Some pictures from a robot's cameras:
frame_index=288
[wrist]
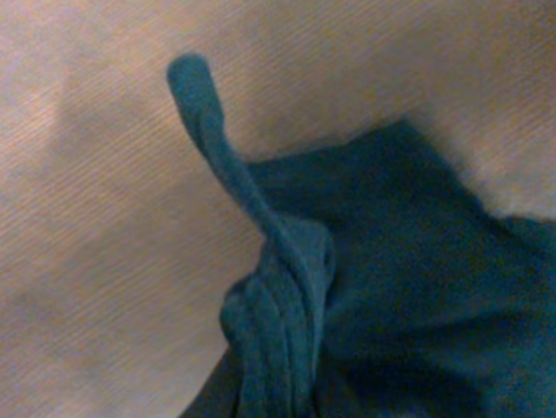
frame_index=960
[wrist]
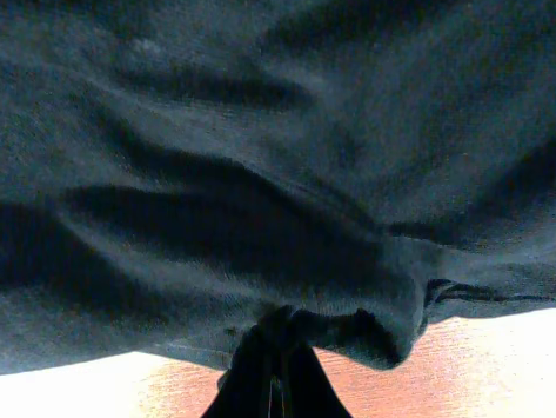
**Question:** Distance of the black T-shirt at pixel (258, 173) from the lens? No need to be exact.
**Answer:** About 0.09 meters.

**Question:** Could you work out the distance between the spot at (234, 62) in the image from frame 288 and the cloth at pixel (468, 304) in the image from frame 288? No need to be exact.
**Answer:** About 0.14 meters.

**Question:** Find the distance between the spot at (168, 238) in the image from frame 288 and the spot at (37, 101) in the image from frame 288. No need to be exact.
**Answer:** About 0.08 meters.

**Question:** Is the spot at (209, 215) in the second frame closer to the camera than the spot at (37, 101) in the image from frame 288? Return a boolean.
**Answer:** True

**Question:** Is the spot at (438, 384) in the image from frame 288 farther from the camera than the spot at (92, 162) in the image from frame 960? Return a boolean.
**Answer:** True

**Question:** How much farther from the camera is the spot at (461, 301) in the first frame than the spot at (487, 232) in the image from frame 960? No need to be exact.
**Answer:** 0.06 meters.

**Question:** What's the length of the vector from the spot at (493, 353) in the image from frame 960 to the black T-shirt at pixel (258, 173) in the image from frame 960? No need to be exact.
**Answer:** About 0.10 meters.

